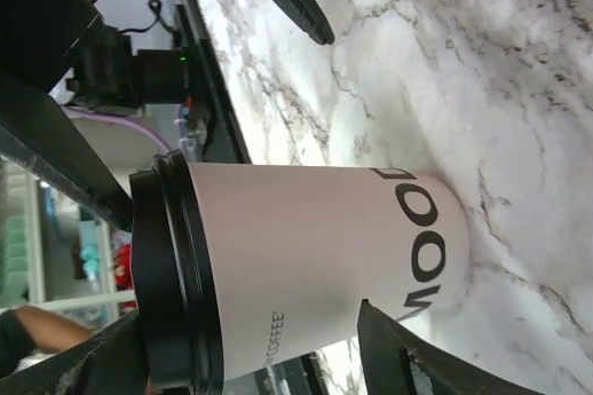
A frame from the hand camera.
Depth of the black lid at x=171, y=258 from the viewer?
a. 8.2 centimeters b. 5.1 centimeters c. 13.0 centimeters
c
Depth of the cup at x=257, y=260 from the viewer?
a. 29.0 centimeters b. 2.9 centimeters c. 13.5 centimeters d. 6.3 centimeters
c
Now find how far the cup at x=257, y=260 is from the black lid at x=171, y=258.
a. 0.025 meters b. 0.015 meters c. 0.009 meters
a
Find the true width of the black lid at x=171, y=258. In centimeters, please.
2.3 centimeters
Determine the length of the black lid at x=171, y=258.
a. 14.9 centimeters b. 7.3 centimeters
b
